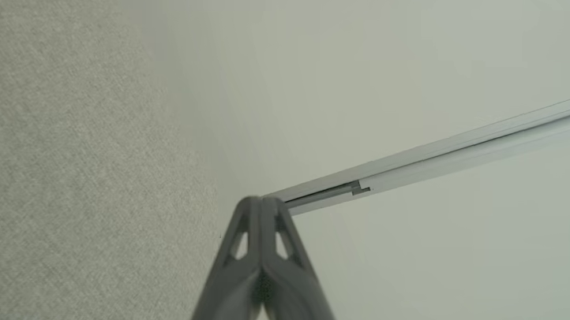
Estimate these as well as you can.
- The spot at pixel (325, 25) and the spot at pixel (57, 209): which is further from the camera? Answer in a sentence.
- Of the spot at pixel (325, 25) and the spot at pixel (57, 209), the one with the larger depth is the spot at pixel (325, 25).
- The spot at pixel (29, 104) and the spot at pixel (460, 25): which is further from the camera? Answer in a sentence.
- Of the spot at pixel (29, 104) and the spot at pixel (460, 25), the one with the larger depth is the spot at pixel (460, 25).
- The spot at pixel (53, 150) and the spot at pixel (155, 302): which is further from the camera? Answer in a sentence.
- Of the spot at pixel (53, 150) and the spot at pixel (155, 302), the one with the larger depth is the spot at pixel (155, 302).
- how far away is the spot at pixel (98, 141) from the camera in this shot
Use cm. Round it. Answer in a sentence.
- From the lens, the spot at pixel (98, 141) is about 25 cm away.
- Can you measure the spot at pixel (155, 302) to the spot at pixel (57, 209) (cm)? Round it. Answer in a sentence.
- A string stretched from the spot at pixel (155, 302) to the spot at pixel (57, 209) would measure 9 cm.
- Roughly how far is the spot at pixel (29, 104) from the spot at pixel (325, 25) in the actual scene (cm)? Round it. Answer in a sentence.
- The estimated distance from the spot at pixel (325, 25) to the spot at pixel (29, 104) is 44 cm.
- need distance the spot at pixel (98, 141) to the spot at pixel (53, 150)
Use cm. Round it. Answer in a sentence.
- The distance separating the spot at pixel (98, 141) and the spot at pixel (53, 150) is roughly 4 cm.
